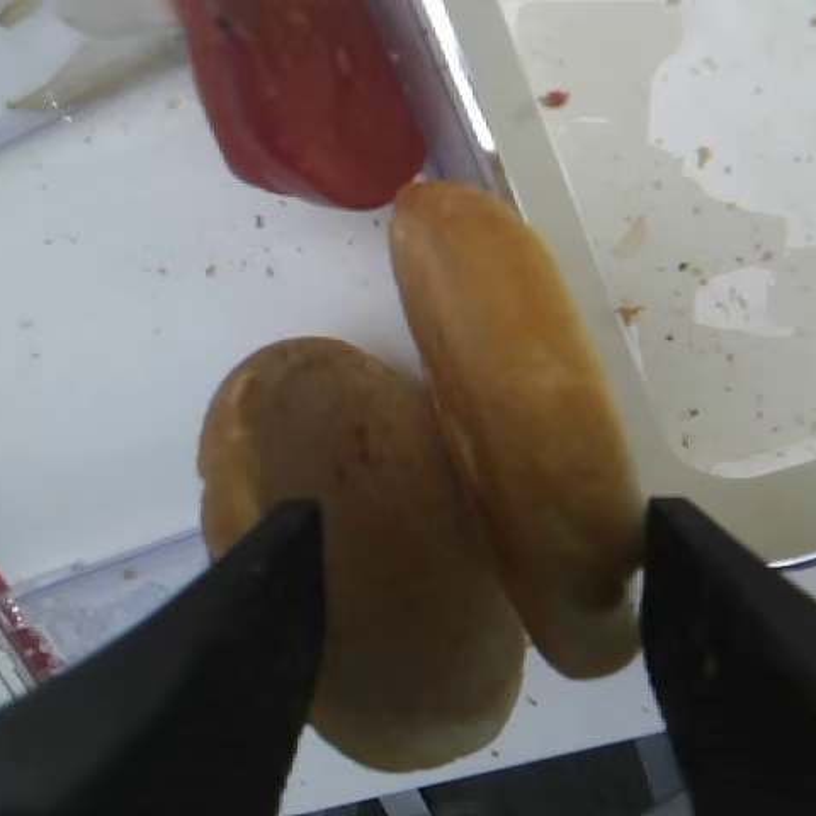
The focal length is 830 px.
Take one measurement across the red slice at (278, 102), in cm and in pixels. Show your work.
True size ≈ 3.5 cm
Endpoints: (212, 127), (391, 62)
Size in pixels = √((391 - 212)² + (127 - 62)²) = 190 px
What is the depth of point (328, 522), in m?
0.129
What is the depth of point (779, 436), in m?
0.194
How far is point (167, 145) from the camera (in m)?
0.187
